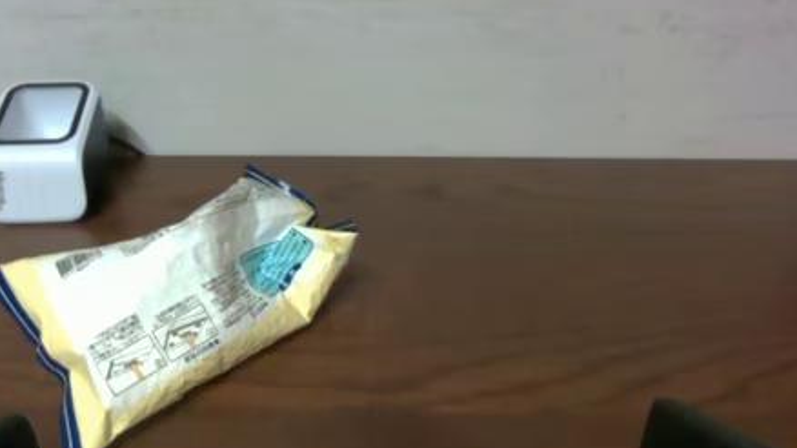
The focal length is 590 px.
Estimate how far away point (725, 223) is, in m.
0.484
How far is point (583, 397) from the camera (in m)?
0.320
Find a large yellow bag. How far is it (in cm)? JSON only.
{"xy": [142, 312], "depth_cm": 31.7}
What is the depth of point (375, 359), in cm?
34.7
